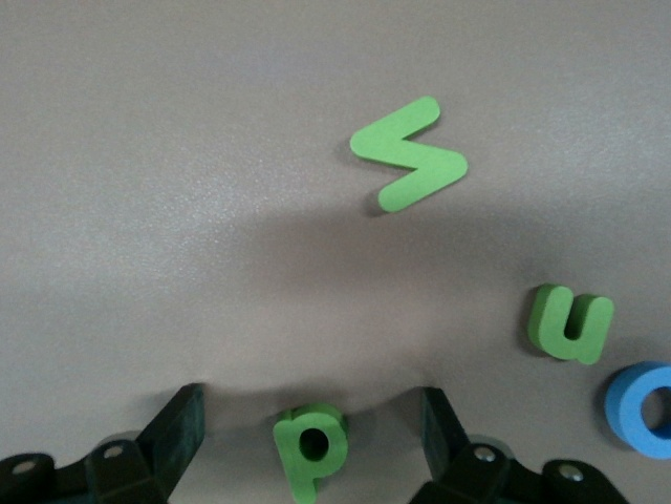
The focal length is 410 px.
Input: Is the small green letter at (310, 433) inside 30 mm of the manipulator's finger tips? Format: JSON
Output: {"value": true}
